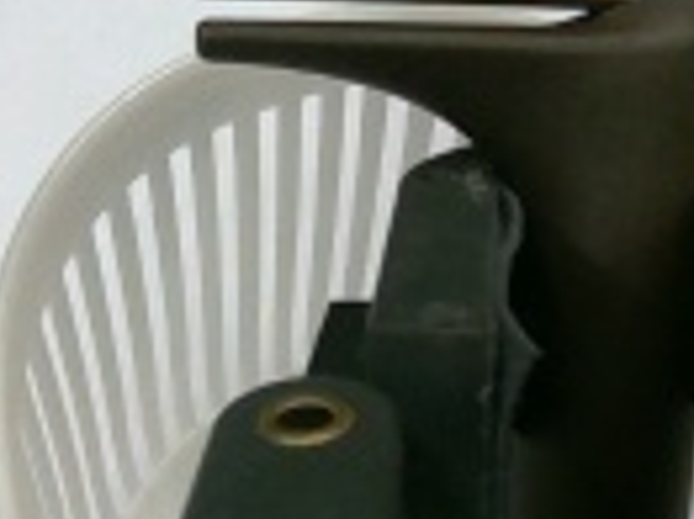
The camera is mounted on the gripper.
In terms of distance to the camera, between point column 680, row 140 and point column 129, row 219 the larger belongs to point column 129, row 219.
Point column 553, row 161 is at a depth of 0.081 metres.
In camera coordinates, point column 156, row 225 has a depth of 0.154 metres.
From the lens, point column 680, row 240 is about 0.084 metres away.
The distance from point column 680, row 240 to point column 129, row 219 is 0.086 metres.
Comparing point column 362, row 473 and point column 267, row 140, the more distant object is point column 267, row 140.
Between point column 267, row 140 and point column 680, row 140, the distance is 0.096 metres.
